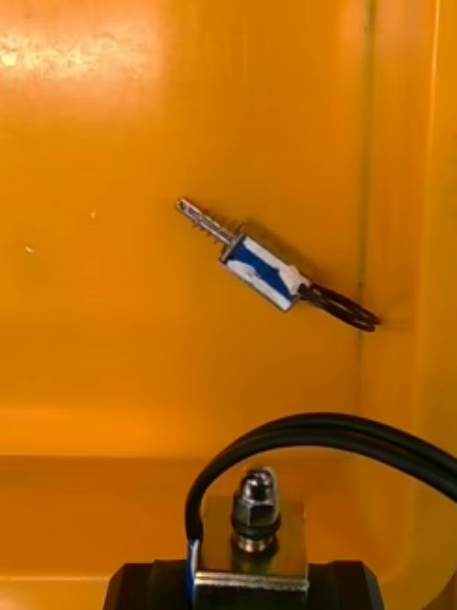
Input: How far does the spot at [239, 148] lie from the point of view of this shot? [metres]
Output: 0.253 metres
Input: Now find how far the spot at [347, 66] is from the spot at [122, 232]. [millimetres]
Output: 98 millimetres
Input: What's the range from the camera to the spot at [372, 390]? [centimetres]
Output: 25.5 centimetres
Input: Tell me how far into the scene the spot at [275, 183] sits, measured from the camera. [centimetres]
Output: 25.6 centimetres
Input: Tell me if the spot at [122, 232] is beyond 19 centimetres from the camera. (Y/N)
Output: Y
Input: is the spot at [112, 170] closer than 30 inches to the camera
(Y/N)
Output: Y
